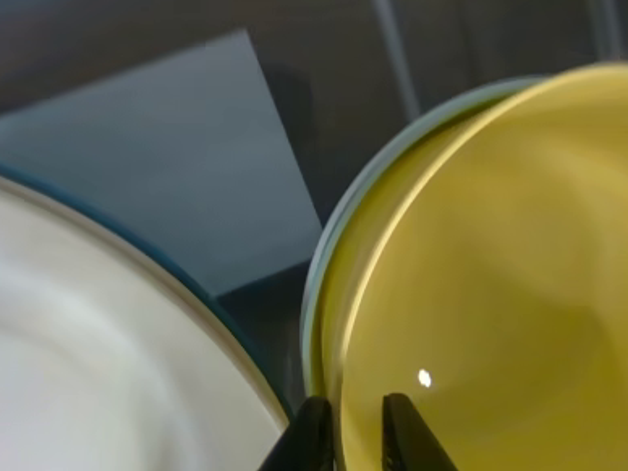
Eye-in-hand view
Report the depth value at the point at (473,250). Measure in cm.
approximately 14.6 centimetres
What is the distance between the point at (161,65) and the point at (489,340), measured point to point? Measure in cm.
approximately 12.6 centimetres
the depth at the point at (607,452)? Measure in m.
approximately 0.138 metres
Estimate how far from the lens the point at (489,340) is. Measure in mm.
approximately 150 millimetres
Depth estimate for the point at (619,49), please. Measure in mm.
approximately 174 millimetres
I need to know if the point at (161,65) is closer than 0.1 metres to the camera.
no
